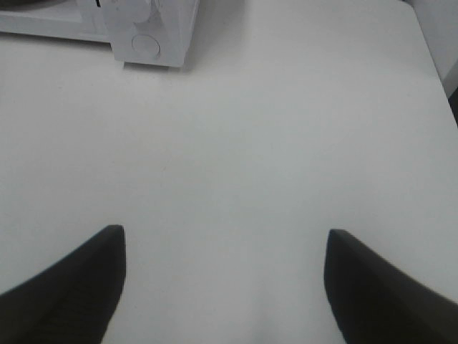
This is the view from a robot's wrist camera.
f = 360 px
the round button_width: 3 centimetres
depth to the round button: 41 centimetres
